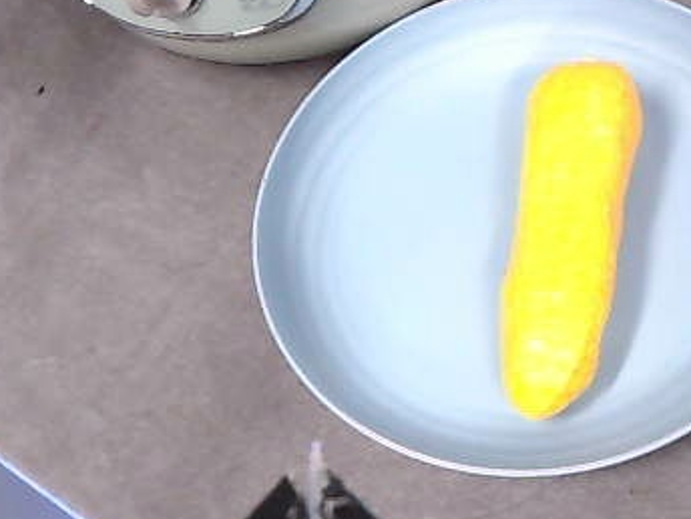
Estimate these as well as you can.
Q: Find the distance between the corn seen at (569, 236) and the camera. Use centimetres. Format: JSON
A: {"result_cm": 30.7}
Q: Less than 50 cm between the lens and pixel (262, 21)? Format: JSON
A: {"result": true}
Q: I want to know how far the plate seen at (356, 202) is from the camera. Use centimetres. Format: JSON
A: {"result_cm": 36.8}
Q: I'm trying to figure out if pixel (673, 509) or pixel (663, 89) is closer to the camera. Which? Format: JSON
A: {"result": "pixel (673, 509)"}
Q: What's the depth of pixel (454, 216) in this frame, in centimetres? Format: JSON
A: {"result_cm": 35.5}
Q: Camera-to-pixel (87, 159) range, in centimetres? Format: JSON
A: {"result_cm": 42.5}
Q: What is the depth value of pixel (67, 294), in centimetres? Format: JSON
A: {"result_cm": 39.4}
